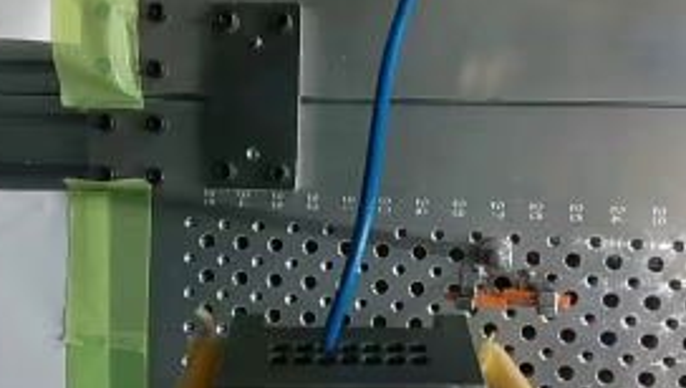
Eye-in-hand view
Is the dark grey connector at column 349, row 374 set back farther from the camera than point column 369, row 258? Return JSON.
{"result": false}

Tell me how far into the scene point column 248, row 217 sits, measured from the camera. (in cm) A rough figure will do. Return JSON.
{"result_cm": 42}

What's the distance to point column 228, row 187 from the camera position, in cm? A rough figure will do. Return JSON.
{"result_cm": 42}

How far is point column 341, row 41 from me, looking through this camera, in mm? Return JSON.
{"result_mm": 415}

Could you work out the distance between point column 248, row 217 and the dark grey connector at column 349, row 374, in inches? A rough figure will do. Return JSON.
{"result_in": 12}

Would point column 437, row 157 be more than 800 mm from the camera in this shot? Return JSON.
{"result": false}

